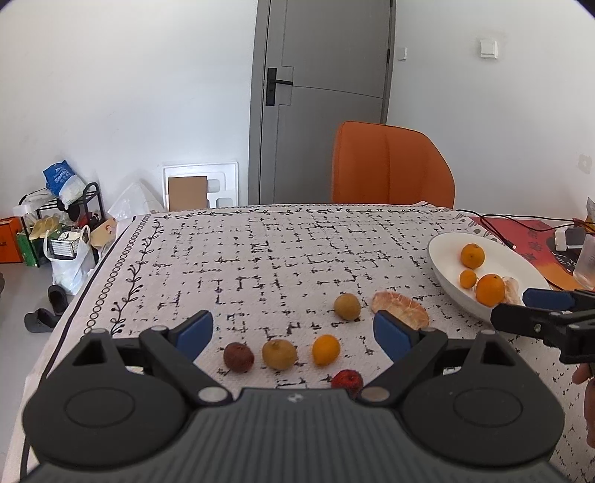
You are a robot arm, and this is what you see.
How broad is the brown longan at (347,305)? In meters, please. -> About 0.028 meters
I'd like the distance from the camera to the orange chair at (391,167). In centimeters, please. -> About 83.0 centimeters
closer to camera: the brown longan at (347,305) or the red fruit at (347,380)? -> The red fruit
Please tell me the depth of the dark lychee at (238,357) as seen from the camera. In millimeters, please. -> About 199 millimeters
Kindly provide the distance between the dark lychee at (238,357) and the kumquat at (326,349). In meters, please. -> About 0.071 meters
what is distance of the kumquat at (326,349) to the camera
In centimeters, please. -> About 21.4 centimeters
